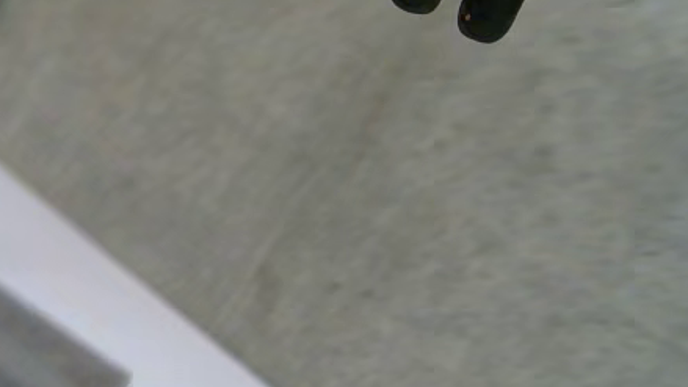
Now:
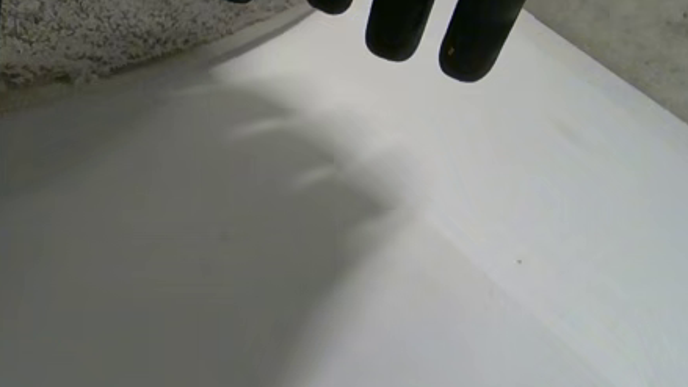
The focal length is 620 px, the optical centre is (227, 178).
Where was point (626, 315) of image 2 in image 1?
out of view
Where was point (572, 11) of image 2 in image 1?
[294, 383]
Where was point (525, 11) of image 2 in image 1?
[259, 381]
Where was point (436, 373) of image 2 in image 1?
out of view
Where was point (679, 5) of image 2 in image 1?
[368, 386]
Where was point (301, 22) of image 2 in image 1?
out of view
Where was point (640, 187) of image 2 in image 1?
out of view
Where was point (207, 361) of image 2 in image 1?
out of view
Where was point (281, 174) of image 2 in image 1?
out of view
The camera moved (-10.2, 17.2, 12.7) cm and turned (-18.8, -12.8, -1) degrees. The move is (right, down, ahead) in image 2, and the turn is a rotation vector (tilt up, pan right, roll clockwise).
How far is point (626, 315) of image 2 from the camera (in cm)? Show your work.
Same point in image 1: out of view, so can't triangulate
Estimated depth ≈ 20.5 cm
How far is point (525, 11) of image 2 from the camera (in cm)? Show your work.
Same point in image 1: (259, 381)
Lens distortion: small
Corrected for the turn = (259, 381) rotated by (18.8, 12.8, 1) degrees = (396, 175)
Disparity in y = 175 - 11 = 164 px
Pixels from centre = 175 - 178 = -3 px
Depth = (focal length · move down - pixels from centre · move ahead) / disparity = (620 · 17.2 - (-3) · 12.7) / 164 = (10664 - (-38.1)) / 164 = 10702.1 / 164 = 65.3 cm
